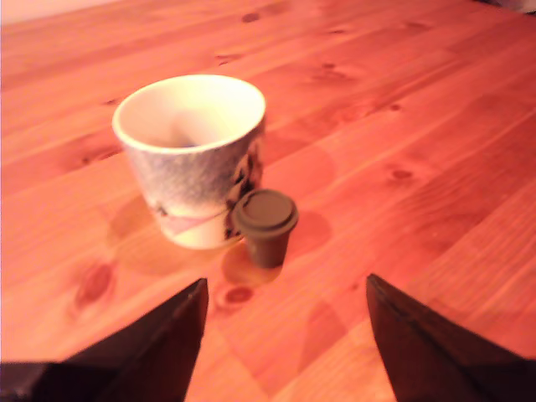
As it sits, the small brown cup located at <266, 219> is 4.3 cm tall.
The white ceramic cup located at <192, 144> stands 8.1 cm high.
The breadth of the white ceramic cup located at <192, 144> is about 7.3 cm.
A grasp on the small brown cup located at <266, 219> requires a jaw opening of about 3.4 cm.
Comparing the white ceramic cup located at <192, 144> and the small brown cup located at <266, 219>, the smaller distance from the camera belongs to the small brown cup.
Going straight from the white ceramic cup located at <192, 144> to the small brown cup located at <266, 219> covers 9.6 cm.
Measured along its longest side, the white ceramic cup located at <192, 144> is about 10.8 cm.
